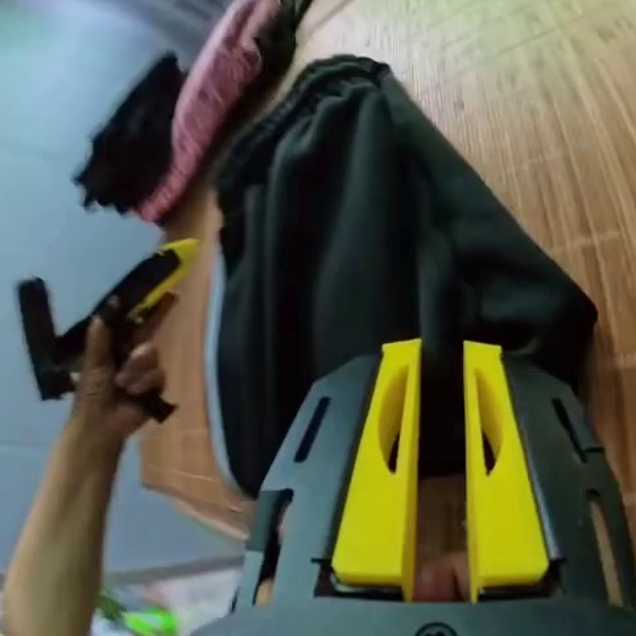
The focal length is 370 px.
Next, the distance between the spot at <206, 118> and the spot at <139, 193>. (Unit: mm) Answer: My estimate is 350 millimeters.
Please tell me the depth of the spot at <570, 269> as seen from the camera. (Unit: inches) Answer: The camera is 7.6 inches from the spot at <570, 269>.
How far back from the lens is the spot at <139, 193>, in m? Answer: Depth: 1.030 meters.
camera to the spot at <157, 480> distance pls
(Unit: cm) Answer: The spot at <157, 480> sits about 84.8 centimeters away.
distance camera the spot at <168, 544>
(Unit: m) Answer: It's 1.527 meters away.
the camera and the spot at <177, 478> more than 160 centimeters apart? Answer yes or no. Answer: no
